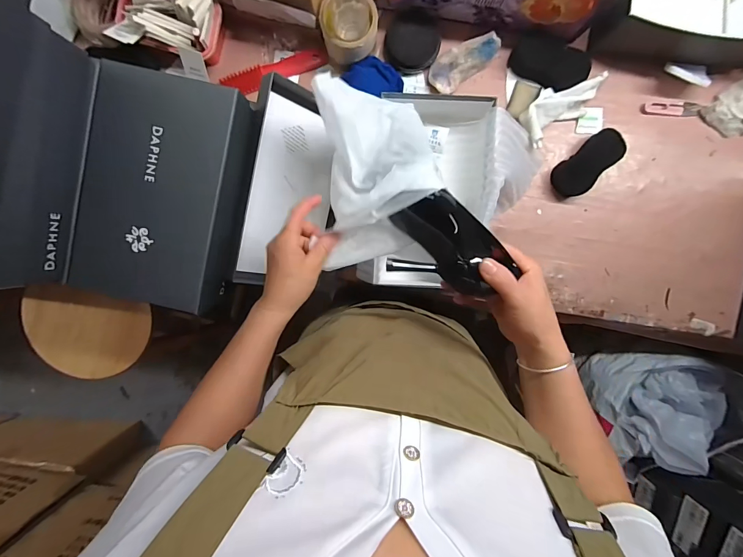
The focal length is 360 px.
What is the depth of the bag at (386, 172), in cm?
42.1
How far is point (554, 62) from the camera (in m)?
0.58
